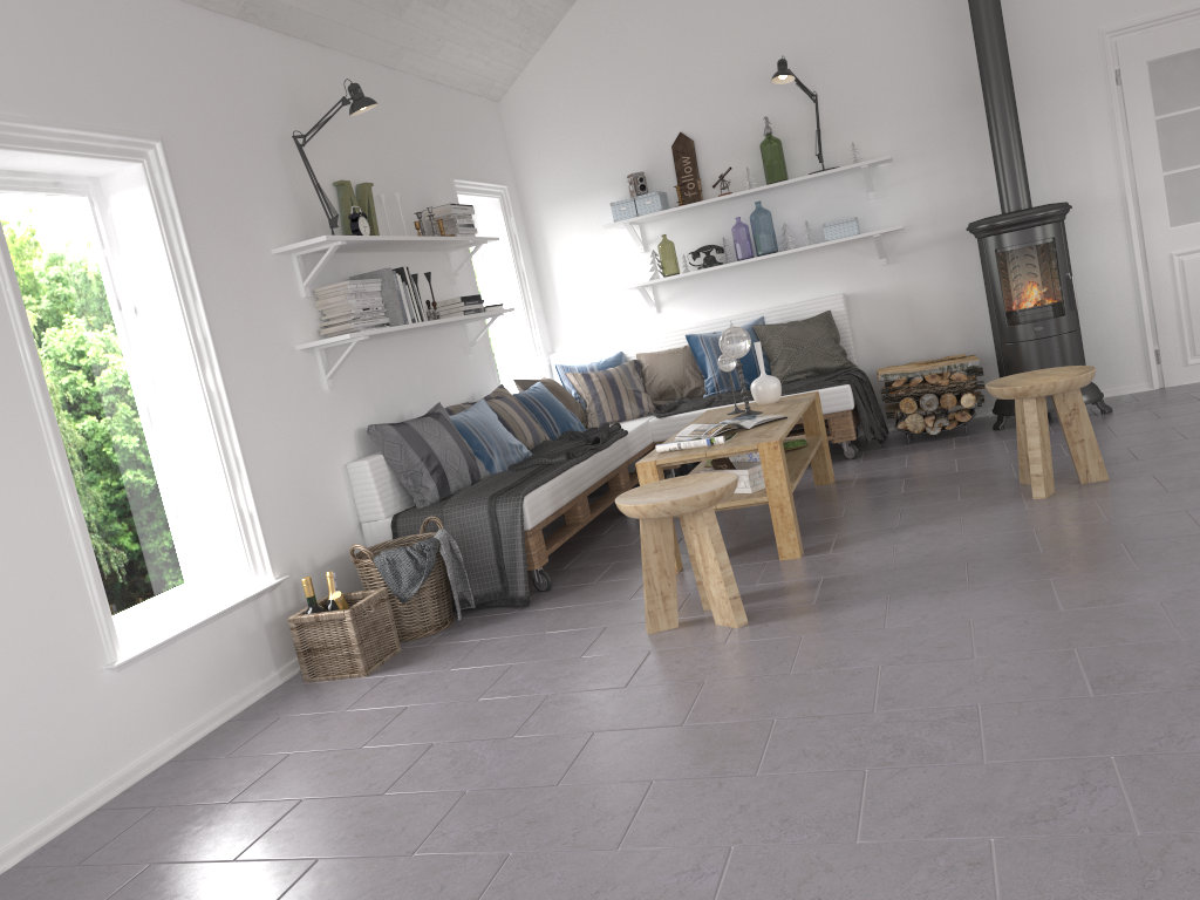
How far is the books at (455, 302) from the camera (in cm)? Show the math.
Opposite edges: (433, 305), (482, 299)
True size ≈ 27.1 cm
Size in the image = sqrt((482 - 433)^2 + (305 - 299)^2) = 49 px
Focal length ≈ 1040 px
Distance from the camera = focal length * true size / size in the image = 1040 * 27.1 / 49 = 575.2 cm
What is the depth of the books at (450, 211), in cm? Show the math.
Opposite edges: (427, 210), (474, 210)
True size ≈ 26.2 cm
Size in the image = 474 - 427 = 47 px
Distance from the camera = focal length * true size / size in the image = 1040 * 26.2 / 47 = 579.7 cm
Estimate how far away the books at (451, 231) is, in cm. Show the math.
Opposite edges: (427, 233), (476, 233)
True size ≈ 27.2 cm
Size in the image = 476 - 427 = 49 px
Distance from the camera = focal length * true size / size in the image = 1040 * 27.2 / 49 = 577.3 cm
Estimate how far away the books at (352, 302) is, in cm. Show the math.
Opposite edges: (316, 308), (382, 299)
True size ≈ 30.2 cm
Size in the image = sqrt((382 - 316)^2 + (308 - 299)^2) = 67 px
Distance from the camera = focal length * true size / size in the image = 1040 * 30.2 / 67 = 468.8 cm
